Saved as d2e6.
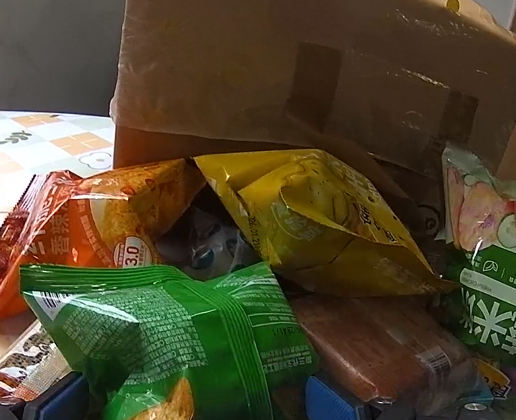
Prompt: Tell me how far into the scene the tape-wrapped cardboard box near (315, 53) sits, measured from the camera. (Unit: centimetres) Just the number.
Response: 21.7

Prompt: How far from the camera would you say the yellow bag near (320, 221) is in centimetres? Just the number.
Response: 17.7

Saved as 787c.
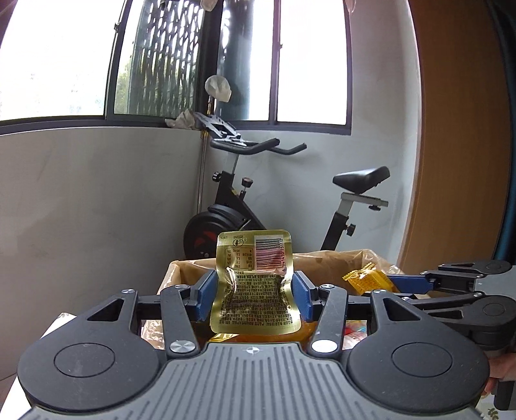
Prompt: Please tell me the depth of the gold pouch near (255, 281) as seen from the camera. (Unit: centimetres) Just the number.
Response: 13.4

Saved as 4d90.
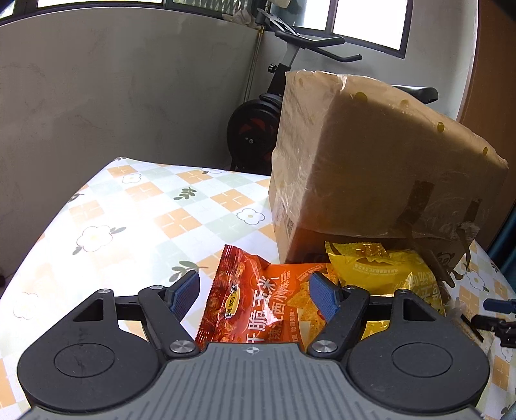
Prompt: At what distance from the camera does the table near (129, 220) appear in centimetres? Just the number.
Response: 33.1

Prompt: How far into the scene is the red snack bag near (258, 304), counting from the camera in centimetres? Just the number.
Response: 18.9

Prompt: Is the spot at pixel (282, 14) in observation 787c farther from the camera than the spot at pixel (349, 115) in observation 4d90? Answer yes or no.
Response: yes

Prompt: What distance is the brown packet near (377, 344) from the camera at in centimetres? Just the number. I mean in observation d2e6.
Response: 18.3

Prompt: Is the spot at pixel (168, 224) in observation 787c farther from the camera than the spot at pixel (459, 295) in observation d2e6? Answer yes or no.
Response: yes

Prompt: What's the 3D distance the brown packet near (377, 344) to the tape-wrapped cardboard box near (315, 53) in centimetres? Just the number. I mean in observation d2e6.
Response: 15.2

